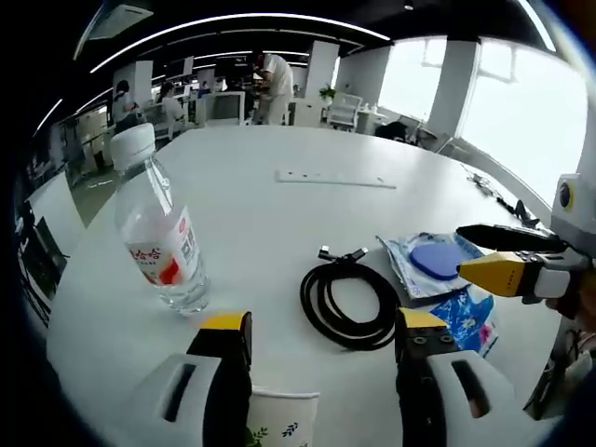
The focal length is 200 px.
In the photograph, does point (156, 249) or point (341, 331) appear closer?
point (156, 249)

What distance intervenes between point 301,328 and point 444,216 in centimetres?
41.5

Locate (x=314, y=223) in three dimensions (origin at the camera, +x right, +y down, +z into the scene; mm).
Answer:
(-5, -10, 307)

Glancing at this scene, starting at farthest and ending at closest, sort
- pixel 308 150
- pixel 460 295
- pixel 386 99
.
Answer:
pixel 386 99
pixel 308 150
pixel 460 295

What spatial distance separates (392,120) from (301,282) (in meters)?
3.64

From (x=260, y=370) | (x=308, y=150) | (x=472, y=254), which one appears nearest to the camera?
(x=260, y=370)

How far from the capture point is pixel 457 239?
31.3 cm

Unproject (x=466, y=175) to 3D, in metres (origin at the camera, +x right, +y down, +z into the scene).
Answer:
(0.819, -0.298, 0.834)

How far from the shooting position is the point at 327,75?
406.7 centimetres

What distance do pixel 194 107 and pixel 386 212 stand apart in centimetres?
528.0

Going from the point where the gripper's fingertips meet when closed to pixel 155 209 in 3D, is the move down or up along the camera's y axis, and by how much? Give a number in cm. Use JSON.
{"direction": "up", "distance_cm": 6.3}

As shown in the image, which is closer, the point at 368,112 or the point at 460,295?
the point at 460,295

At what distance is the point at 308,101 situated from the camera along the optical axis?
2666mm

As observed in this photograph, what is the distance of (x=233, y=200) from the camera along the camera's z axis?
32.2cm

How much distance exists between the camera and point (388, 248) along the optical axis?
0.838 ft

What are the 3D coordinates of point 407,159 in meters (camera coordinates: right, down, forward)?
(0.369, -0.287, 0.718)

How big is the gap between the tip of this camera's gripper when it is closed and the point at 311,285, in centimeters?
8.8

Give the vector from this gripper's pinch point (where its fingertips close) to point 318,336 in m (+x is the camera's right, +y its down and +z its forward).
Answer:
(0.003, 0.054, 0.048)

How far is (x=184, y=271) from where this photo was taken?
0.12 m

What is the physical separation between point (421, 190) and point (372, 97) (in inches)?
175.15

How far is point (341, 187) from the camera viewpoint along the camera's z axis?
16.27 inches

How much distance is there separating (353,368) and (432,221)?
0.34 meters

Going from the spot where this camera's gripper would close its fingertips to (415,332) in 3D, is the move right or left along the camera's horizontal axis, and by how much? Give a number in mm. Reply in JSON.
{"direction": "right", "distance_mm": 51}

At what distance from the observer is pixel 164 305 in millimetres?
157

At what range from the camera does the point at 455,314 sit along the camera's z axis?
0.631 ft

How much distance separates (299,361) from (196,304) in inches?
4.32

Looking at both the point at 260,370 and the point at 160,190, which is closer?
the point at 160,190
